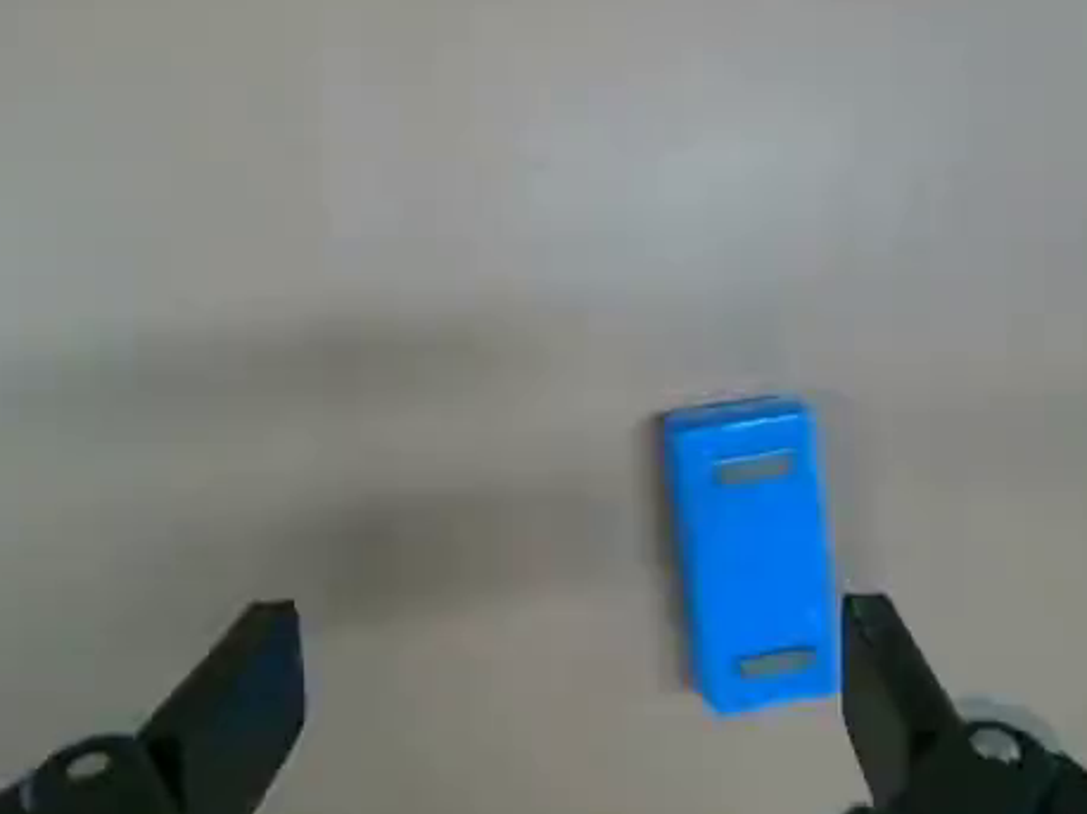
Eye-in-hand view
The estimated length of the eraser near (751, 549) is 4.5in.
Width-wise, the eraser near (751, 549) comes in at 2.3in.
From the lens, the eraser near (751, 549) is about 13.3in away.
